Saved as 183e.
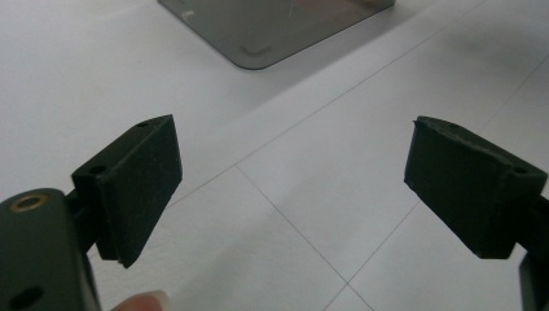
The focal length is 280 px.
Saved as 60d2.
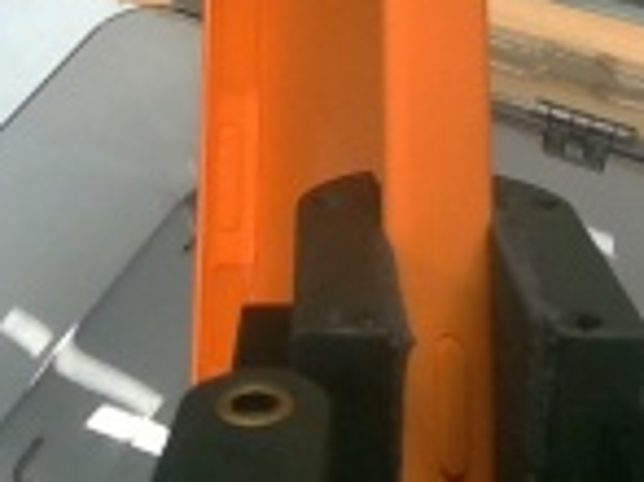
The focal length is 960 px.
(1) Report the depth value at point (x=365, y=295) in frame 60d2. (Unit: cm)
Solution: About 8.0 centimetres from the camera.
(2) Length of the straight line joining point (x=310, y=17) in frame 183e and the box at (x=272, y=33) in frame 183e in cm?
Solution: It comes to 5.1 centimetres.
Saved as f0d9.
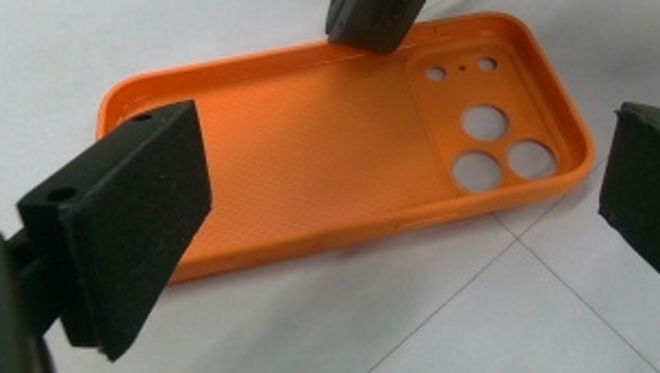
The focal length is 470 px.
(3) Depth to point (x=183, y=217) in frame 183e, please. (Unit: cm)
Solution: It's 15.5 centimetres away.
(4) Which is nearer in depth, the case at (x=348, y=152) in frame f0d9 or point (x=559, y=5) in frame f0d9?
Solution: That would be the case at (x=348, y=152) in frame f0d9.
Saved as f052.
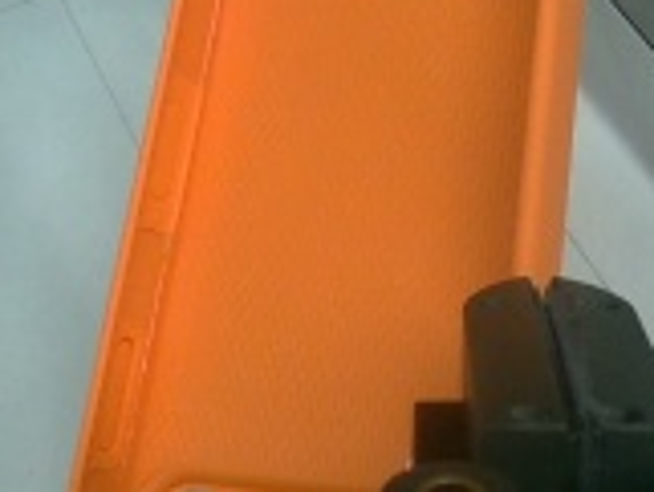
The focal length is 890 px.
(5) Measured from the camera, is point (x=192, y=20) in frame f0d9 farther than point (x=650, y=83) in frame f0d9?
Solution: yes
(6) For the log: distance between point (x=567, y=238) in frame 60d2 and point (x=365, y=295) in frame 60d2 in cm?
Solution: roughly 2.2 centimetres
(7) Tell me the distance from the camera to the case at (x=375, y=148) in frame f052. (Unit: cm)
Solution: The depth is 13.5 centimetres.
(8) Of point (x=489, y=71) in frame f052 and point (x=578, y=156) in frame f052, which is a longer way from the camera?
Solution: Point (x=578, y=156) in frame f052 is deeper.
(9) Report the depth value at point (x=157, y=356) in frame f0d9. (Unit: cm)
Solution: It's roughly 13.3 centimetres from the lens.
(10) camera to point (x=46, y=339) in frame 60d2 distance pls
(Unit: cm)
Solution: That's 37.7 centimetres.
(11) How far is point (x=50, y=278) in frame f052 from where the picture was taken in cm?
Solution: 24.4 centimetres or so.
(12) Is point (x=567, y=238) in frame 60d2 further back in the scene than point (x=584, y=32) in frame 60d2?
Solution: no
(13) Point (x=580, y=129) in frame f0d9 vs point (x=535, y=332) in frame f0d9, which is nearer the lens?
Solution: Looks like point (x=535, y=332) in frame f0d9.
